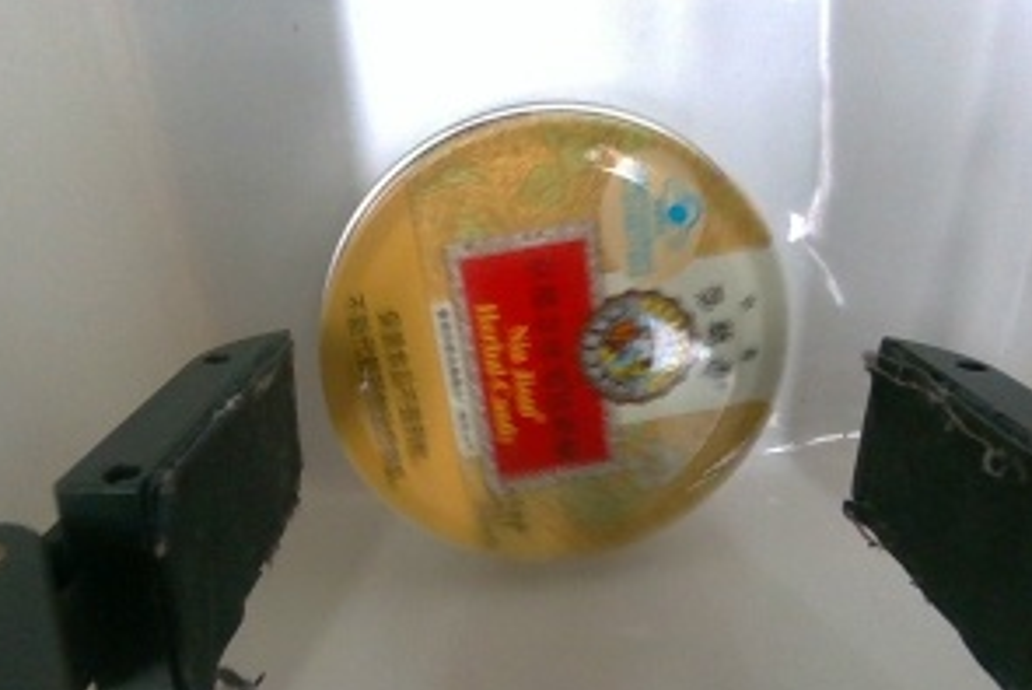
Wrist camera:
- How wide is the round candy tin, for grasping purposes? Use centimeters. Leave out the unit.
= 6.9
